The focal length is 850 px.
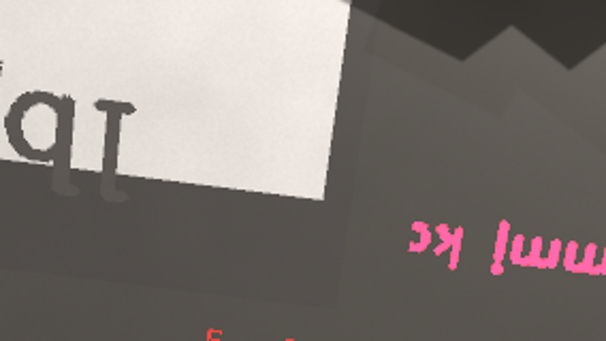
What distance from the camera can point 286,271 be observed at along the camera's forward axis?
0.710 ft

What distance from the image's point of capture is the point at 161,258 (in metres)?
0.22

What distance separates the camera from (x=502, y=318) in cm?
21.9

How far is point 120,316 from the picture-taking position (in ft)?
0.72

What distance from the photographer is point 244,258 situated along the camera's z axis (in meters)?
0.22

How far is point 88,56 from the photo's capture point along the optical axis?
8.09 inches

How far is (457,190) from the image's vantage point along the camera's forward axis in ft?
0.70

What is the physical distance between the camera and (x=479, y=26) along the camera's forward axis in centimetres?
20.5

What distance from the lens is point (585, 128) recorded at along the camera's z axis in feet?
0.69
